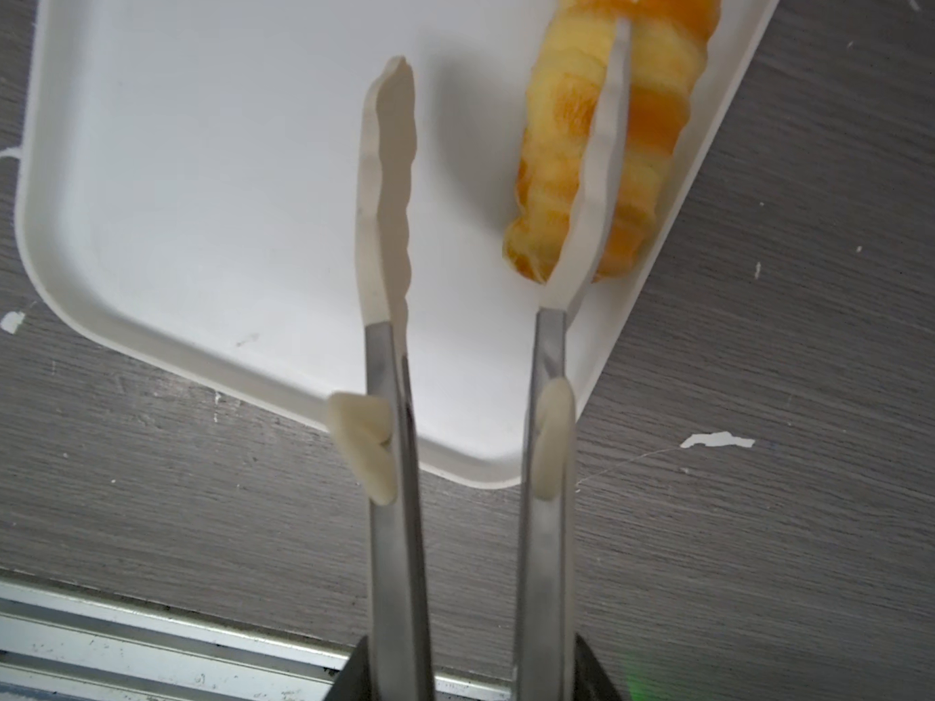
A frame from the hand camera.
Which way — left or right — should the gripper slide to avoid the long yellow croissant at (567, 74)?

left

Which horizontal direction must the white tray at (188, 170) itself travel to be centred in the picture?

right

